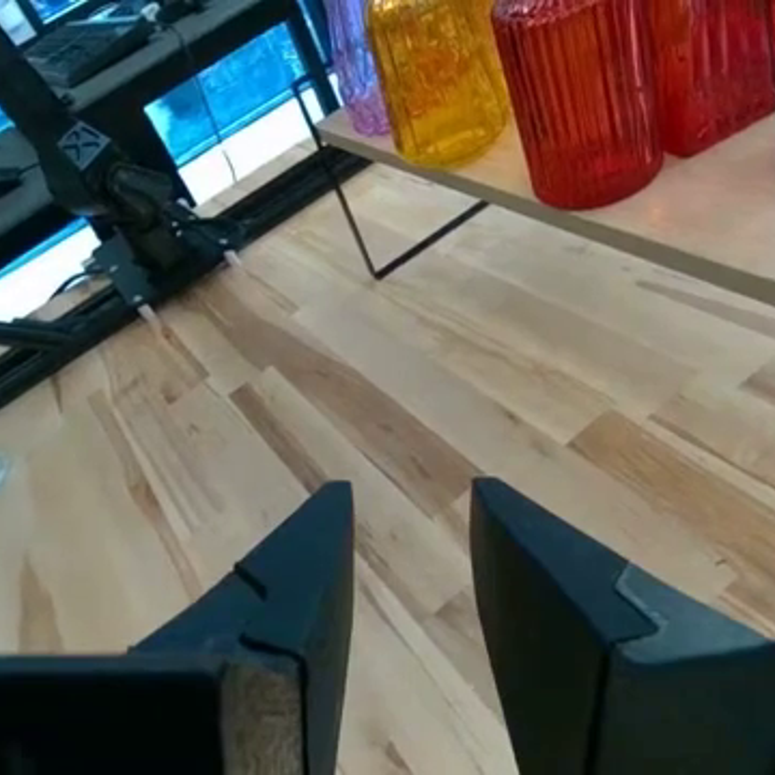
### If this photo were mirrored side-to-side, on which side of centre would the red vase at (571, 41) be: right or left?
left

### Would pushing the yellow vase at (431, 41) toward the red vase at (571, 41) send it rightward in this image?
yes

